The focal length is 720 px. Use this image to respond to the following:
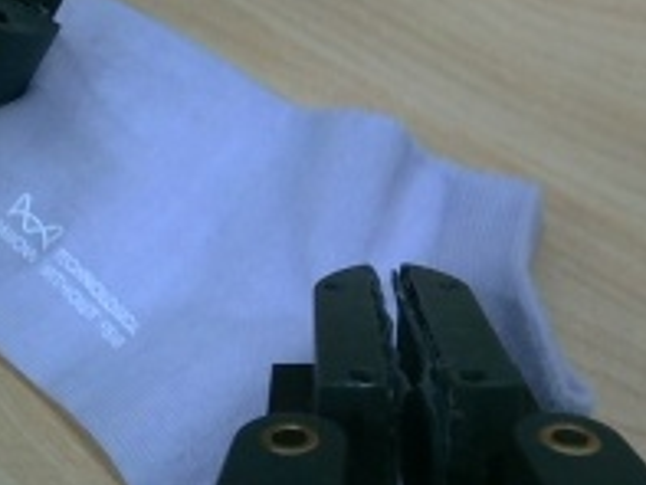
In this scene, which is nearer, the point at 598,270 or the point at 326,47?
the point at 598,270

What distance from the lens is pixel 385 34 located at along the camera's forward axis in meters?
0.181

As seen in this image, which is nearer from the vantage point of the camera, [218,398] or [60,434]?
[218,398]

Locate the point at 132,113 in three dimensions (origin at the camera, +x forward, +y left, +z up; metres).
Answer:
(0.169, 0.045, 0.030)

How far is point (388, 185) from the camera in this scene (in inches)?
5.42

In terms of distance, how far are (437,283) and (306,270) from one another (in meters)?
0.037

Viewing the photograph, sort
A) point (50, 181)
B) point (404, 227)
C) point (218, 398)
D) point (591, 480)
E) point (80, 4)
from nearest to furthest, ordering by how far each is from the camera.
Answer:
point (591, 480)
point (218, 398)
point (404, 227)
point (50, 181)
point (80, 4)

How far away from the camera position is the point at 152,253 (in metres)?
0.145

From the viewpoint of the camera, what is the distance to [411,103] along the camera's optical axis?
0.552 feet

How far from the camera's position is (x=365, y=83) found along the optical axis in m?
0.173

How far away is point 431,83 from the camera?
171mm

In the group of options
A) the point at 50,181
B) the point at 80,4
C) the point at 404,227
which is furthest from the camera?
the point at 80,4

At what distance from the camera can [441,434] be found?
0.243 feet

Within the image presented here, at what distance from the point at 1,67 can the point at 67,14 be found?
0.033 m

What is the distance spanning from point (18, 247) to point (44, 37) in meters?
0.047

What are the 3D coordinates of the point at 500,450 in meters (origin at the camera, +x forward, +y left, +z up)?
(0.072, -0.018, -0.021)

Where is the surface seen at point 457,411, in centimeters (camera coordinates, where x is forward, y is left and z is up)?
(7.2, -1.4, -1.7)

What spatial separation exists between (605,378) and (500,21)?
9.4 centimetres

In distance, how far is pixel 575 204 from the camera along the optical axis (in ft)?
0.491

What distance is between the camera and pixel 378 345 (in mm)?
82

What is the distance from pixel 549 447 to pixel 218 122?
119 mm

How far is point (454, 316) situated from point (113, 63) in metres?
0.123
